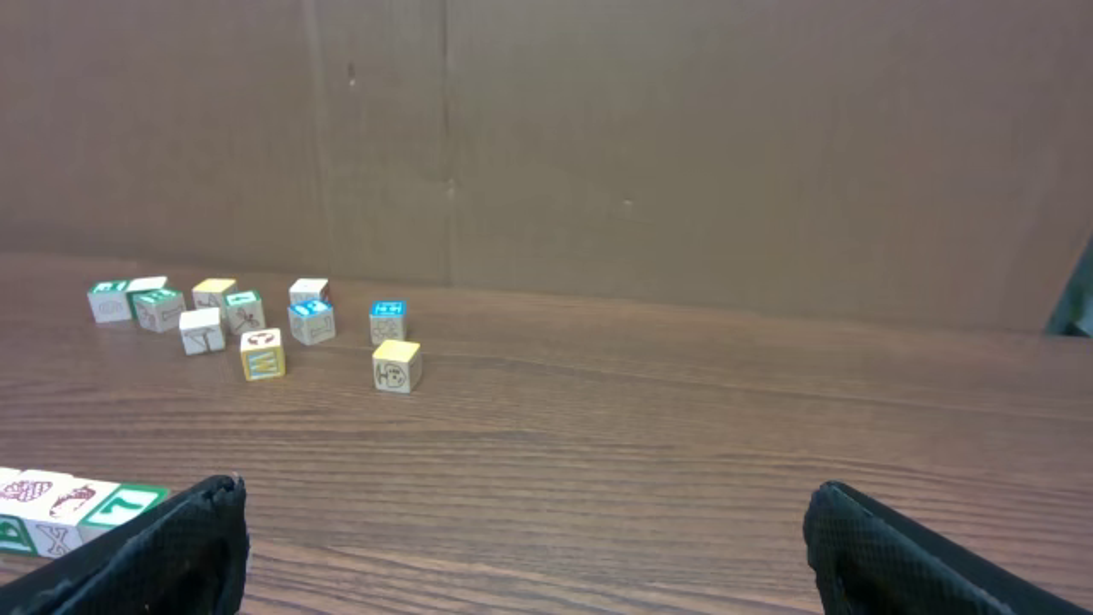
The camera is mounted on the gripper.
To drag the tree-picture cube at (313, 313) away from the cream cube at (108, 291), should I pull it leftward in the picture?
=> no
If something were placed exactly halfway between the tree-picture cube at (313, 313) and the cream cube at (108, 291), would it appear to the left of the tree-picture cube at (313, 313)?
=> yes
